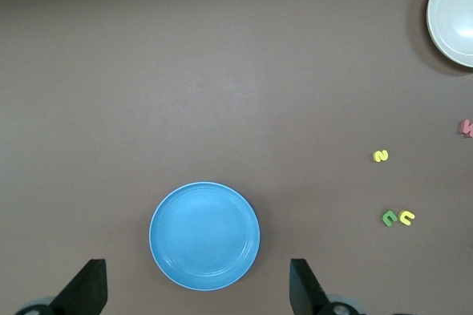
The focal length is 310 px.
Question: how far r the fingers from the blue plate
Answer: about 42.0cm

